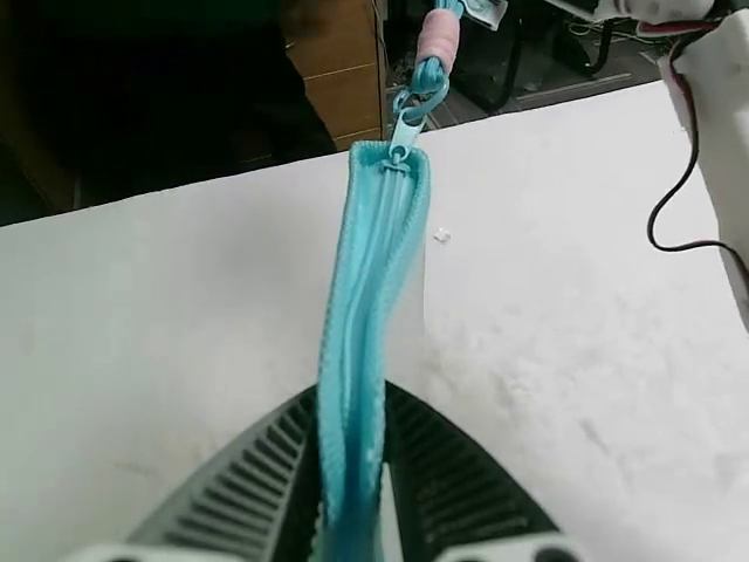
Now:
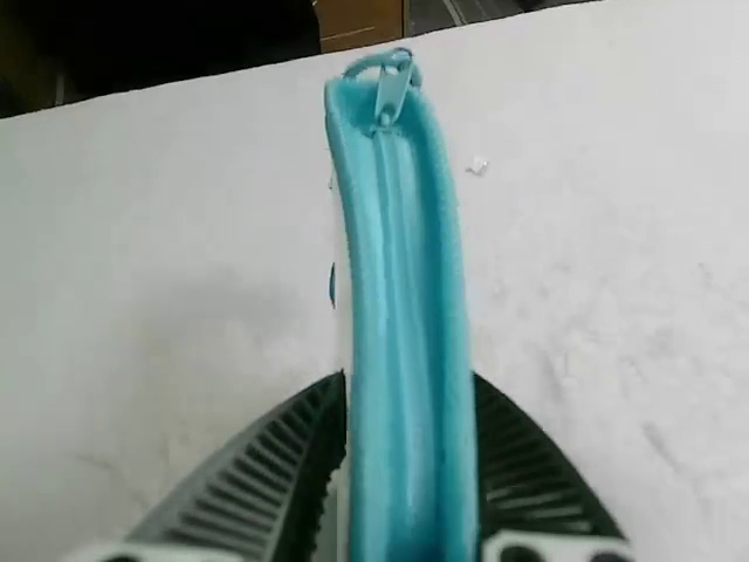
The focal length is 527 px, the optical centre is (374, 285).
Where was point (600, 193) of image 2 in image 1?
[542, 255]
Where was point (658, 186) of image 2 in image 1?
[585, 250]
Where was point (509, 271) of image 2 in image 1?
[471, 313]
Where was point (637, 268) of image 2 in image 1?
[569, 311]
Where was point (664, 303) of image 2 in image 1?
[589, 336]
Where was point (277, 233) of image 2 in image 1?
[288, 285]
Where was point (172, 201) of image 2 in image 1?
[204, 262]
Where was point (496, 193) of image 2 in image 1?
[461, 255]
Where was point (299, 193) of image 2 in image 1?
[306, 255]
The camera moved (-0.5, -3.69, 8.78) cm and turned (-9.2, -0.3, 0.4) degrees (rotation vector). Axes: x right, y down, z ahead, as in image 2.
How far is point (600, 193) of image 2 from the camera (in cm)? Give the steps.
In image 1: (542, 255)
Lens distortion: small
With the camera's turn undone = (542, 255) rotated by (9.2, 0.3, -0.4) degrees = (548, 167)
Shift in x = 548 - 600 = -52 px
Pixels from centre = 548 - 374 = 174 px
Depth = (focal length · move right - pixels from centre · move ahead) / shift = (527 · (-0.5) - 174 · 8.78) / (-52) = (-263.5 - 1527.72) / (-52) = -1791.22 / (-52) = 34.4 cm
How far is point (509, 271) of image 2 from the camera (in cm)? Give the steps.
In image 1: (471, 313)
Lens distortion: small
With the camera's turn undone = (471, 313) rotated by (9.2, 0.3, -0.4) degrees = (474, 227)
Shift in y = 227 - 271 = -44 px
Pixels from centre = 227 - 285 = -58 px
Depth = (focal length · move down - pixels from centre · move ahead) / shift = (527 · (-3.69) - (-58) · 8.78) / (-44) = (-1944.63 - (-509.24)) / (-44) = -1435.39 / (-44) = 32.6 cm
